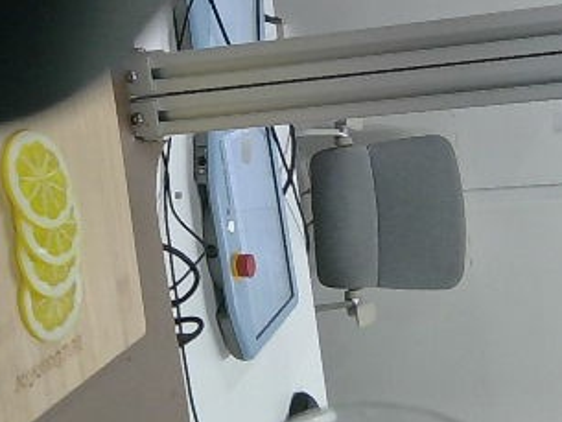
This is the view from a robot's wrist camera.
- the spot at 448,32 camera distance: 56.3 centimeters
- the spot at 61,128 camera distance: 53.5 centimeters
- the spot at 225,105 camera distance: 62.1 centimeters
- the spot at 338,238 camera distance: 240.4 centimeters
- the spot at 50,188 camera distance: 50.6 centimeters
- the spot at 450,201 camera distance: 238.9 centimeters
